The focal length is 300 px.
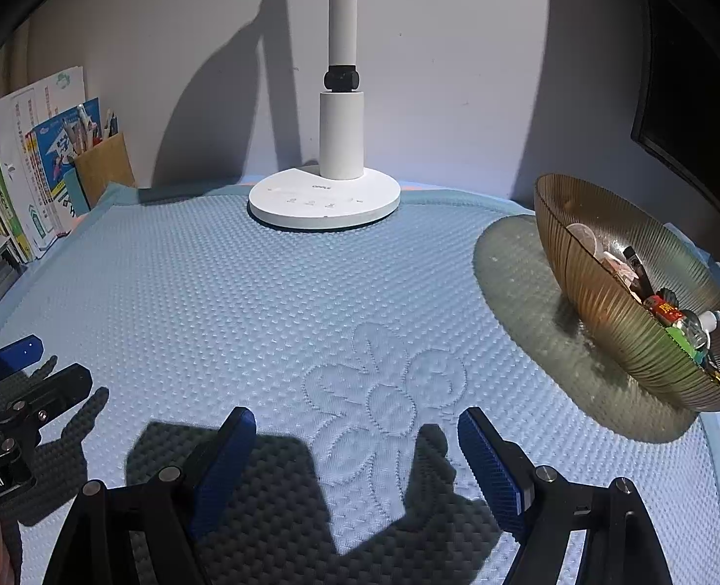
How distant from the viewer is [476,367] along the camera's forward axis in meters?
0.159

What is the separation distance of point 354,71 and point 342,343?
27.5 cm

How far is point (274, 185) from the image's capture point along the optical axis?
0.310m

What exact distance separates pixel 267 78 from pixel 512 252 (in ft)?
1.185

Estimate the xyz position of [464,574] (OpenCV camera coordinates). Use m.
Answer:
(0.044, 0.112, 0.077)

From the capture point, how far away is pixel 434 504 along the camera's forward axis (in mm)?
103

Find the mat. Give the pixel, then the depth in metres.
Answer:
(253,302), 0.193 metres

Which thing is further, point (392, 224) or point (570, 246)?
point (392, 224)

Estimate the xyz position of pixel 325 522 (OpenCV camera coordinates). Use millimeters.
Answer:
(-14, 92, 96)

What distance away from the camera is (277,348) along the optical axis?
6.51 inches

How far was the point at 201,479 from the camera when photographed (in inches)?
2.42

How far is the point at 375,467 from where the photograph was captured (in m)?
0.117

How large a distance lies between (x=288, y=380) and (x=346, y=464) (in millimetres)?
54

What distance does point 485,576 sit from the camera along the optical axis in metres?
0.074

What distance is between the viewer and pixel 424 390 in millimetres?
148

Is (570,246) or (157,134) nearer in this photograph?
(570,246)

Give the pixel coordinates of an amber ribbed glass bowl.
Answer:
(597, 297)

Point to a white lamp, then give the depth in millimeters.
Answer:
(327, 199), 280 millimeters

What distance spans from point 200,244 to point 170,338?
0.371 ft

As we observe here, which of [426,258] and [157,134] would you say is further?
[157,134]
